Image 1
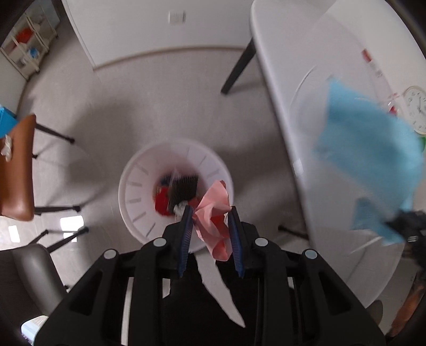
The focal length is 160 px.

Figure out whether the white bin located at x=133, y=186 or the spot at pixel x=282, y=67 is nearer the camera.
the spot at pixel x=282, y=67
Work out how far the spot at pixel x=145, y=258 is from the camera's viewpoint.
6.3 cm
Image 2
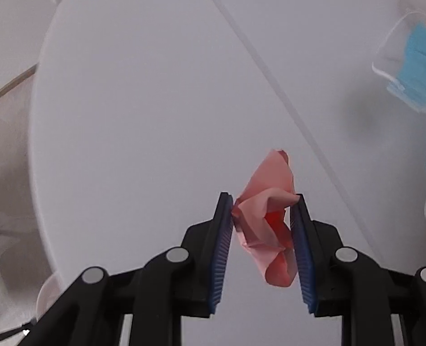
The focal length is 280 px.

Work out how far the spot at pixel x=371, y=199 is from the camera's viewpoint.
21.8 cm
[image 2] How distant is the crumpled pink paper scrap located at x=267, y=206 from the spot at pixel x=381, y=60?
24.5 cm
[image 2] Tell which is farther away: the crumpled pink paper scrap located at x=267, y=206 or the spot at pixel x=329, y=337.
the spot at pixel x=329, y=337
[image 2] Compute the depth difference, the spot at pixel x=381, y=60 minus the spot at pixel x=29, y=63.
-74.1 cm
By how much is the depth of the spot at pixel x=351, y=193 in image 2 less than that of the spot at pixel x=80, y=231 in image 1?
46.6 cm
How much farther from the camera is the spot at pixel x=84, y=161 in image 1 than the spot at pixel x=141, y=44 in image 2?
54.6 cm
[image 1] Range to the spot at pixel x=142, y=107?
88.1 cm
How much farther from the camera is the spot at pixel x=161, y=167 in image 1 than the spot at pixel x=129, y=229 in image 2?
28.2 cm
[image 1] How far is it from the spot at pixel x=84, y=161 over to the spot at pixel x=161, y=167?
68.4 cm
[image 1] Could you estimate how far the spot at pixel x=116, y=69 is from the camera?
86.4 cm
